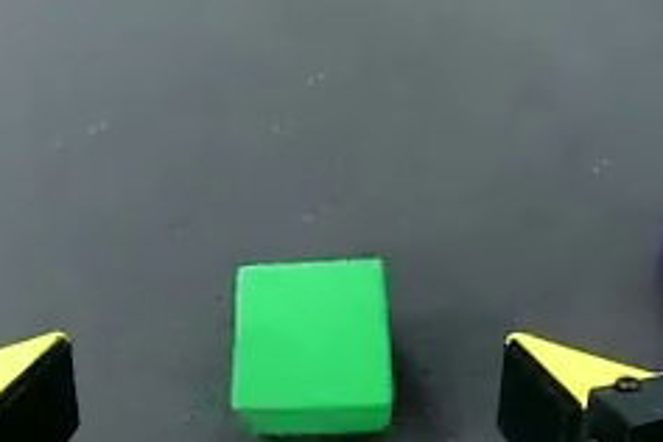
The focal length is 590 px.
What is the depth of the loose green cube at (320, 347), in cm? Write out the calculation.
True span: about 3.0 cm
Opposite edges: (231, 350), (391, 345)
Span in the image = sqrt((391 - 231)^2 + (350 - 345)^2) = 160 px
Depth = focal length * true span / span in the image = 590 * 3.0 / 160 = 11.1 cm
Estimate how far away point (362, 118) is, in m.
0.18
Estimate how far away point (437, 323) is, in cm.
13.6
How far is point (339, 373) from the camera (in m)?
0.10
